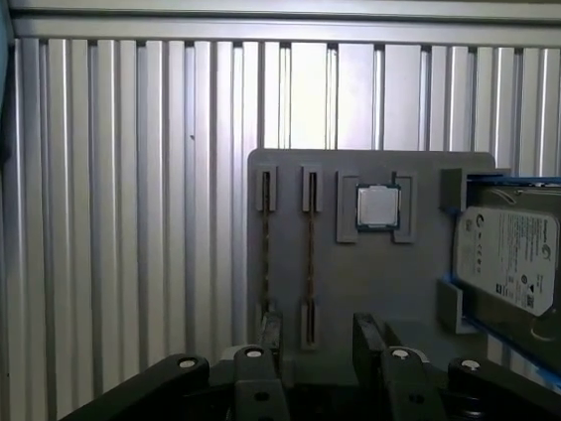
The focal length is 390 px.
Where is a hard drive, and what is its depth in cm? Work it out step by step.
Location: (522, 268)
Endpoints: (530, 187), (530, 359)
Size in pixels = 359 - 187 = 172 px
Real size ~ 10.1 cm
Depth = focal length * real size / size in pixels = 390 * 10.1 / 172 = 22.9 cm
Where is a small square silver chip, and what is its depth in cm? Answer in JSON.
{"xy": [377, 206], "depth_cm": 31.3}
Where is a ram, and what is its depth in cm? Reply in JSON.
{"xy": [310, 258], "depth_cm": 32.3}
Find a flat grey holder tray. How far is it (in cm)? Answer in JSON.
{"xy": [369, 288], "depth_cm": 32.8}
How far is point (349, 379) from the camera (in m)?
0.332
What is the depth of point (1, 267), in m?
0.329
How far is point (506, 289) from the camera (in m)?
0.250
